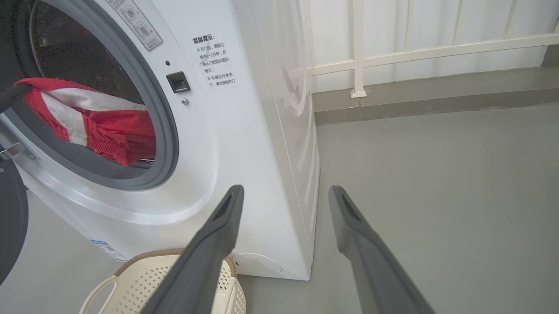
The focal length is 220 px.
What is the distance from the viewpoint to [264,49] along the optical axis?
22.7 cm

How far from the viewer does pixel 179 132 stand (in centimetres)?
28.5

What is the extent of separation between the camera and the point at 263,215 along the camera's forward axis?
1.077 ft

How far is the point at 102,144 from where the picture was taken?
1.023 ft

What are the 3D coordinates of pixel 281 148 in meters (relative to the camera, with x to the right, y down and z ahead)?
(0.004, -0.011, 0.279)

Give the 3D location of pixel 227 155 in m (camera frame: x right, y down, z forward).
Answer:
(-0.065, -0.001, 0.269)

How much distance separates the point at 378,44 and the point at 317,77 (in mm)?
282

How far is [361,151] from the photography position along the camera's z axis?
0.789 metres

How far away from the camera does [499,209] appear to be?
492 millimetres

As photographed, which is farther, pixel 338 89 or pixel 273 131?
pixel 338 89

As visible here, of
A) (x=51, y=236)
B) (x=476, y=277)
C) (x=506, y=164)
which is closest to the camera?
(x=476, y=277)

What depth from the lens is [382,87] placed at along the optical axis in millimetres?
1008

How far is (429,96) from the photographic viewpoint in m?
0.857

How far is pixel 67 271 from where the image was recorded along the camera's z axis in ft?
2.081

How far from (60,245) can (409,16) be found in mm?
1556

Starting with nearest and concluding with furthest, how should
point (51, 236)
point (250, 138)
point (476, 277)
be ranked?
point (250, 138)
point (476, 277)
point (51, 236)

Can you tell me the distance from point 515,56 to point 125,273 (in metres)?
1.551

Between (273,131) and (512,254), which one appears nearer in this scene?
(273,131)

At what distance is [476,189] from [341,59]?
67.6 centimetres

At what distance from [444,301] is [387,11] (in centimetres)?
93.6

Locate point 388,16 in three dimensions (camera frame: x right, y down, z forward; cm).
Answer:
(42.4, -54.7, 81.2)

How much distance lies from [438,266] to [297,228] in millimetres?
331
